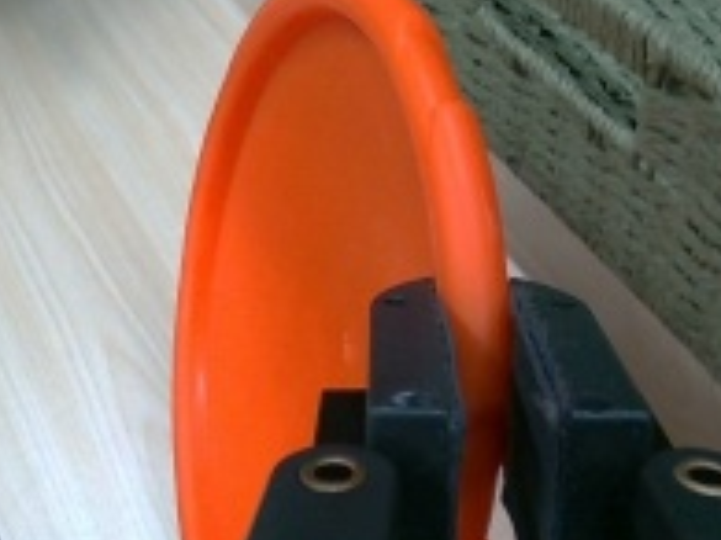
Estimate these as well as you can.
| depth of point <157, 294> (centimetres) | 34 |
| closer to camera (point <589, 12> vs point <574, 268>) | point <589, 12> |
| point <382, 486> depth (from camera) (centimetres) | 7 |
